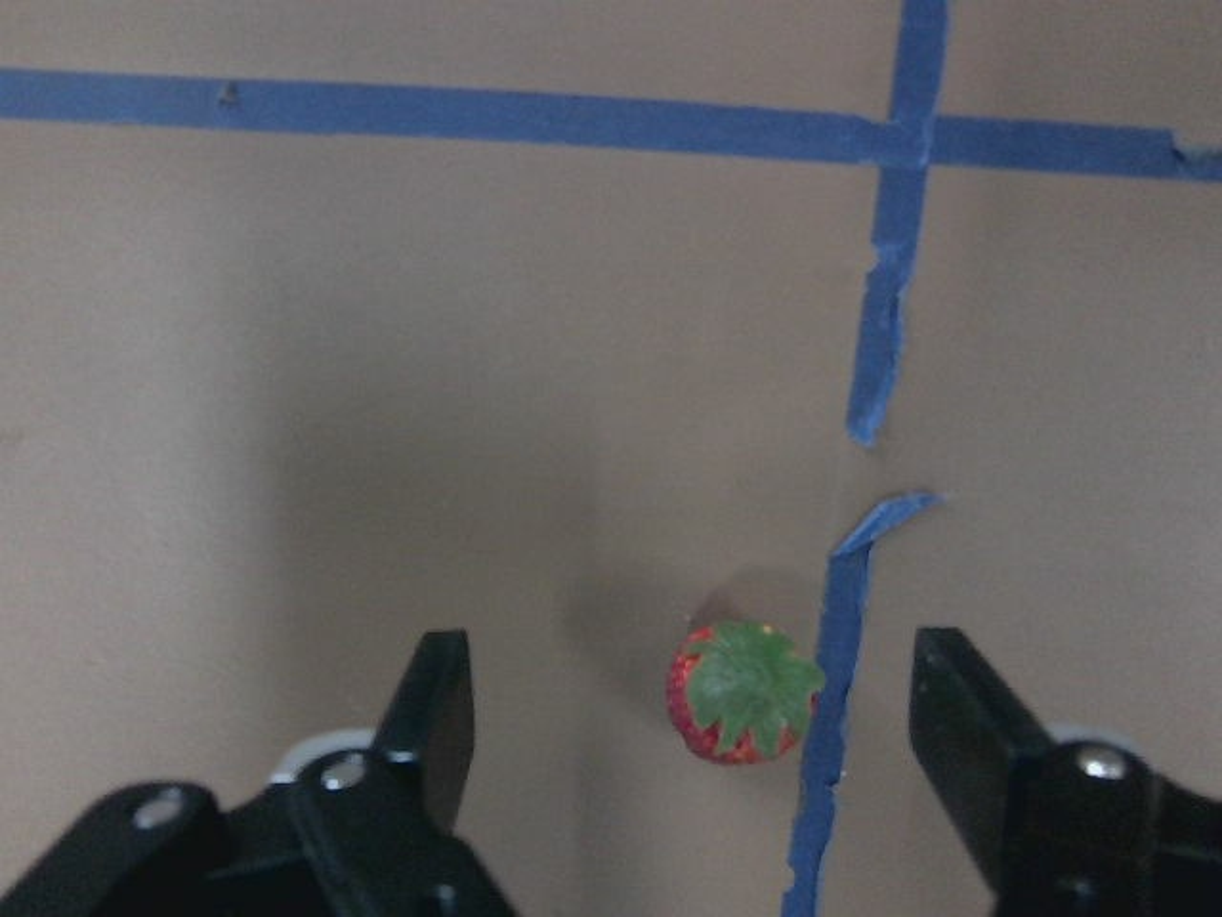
Camera-to-small red strawberry @ (739, 688) range (centimetres)? Number only.
17.7

Can I get the width of the small red strawberry @ (739, 688) (centimetres)? Number only.
2.9

